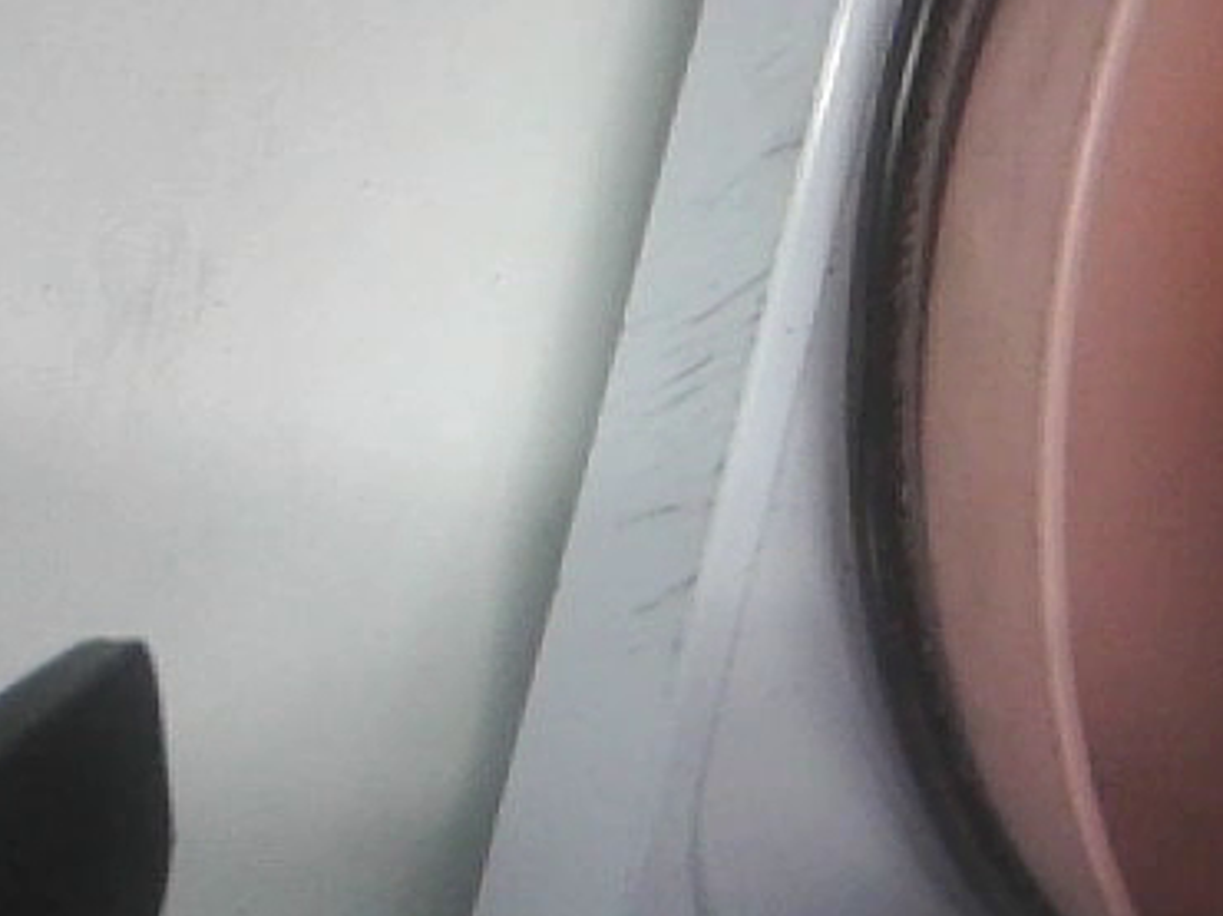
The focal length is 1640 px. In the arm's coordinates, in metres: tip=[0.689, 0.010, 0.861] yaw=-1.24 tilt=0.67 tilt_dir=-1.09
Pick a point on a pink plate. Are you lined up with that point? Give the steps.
Pink plate: at (1161, 573)
Spot straight below the gripper: (198, 389)
Error right in the image ≈ 0.113 m
Error up in the image ≈ -0.032 m
Image right, in the arm's axes = (cos(yaw), sin(yaw)) = (cos(-1.24), sin(-1.24)) = (0.325, -0.946)
Image up, in the arm's axes = (-sin(yaw), cos(yaw)) = (0.946, 0.325)
Move = error right * image right + error up * image up = 0.113 * (0.325, -0.946) + (-0.032) * (0.946, 0.325) = (0.006, -0.117) m
Target = tip + move = (0.689, 0.010) + (0.006, -0.117) = (0.695, -0.107) m
Distance to move = sqrt(0.006^2 + (-0.117)^2) = 0.117 m
Lined up (within 0.02 m)? 0.117 >= 0.02, so no
